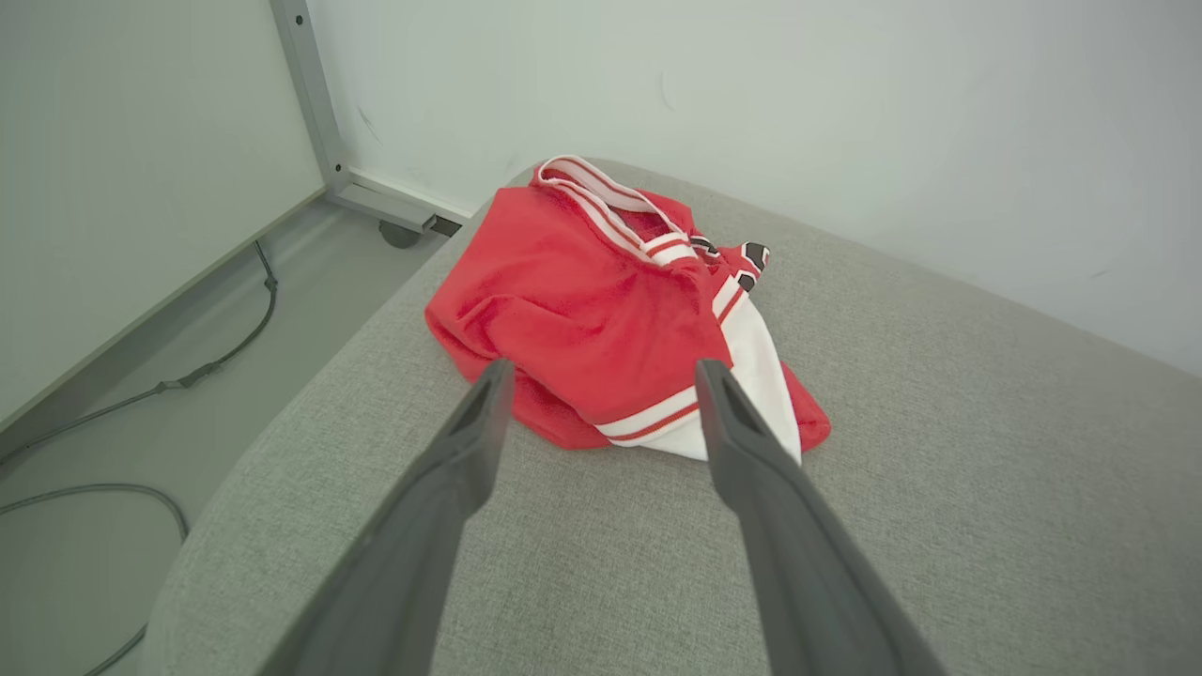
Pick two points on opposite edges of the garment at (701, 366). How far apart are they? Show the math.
True span ≈ 23.8 cm
Edge pixels: (469, 246), (828, 432)
Apparent span = √((828 − 469)² + (432 − 246)²) = 404 px
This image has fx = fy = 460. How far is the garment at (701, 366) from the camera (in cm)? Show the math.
Distance from the camera = focal length × true span / apparent span = 460 × 23.8 / 404 = 27.1 cm
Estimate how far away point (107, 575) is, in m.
0.443
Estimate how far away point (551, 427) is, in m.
0.231
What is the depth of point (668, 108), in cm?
54.2
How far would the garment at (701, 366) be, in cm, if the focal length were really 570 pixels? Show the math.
Distance from the camera = focal length × true span / apparent span = 570 × 23.8 / 404 = 33.6 cm
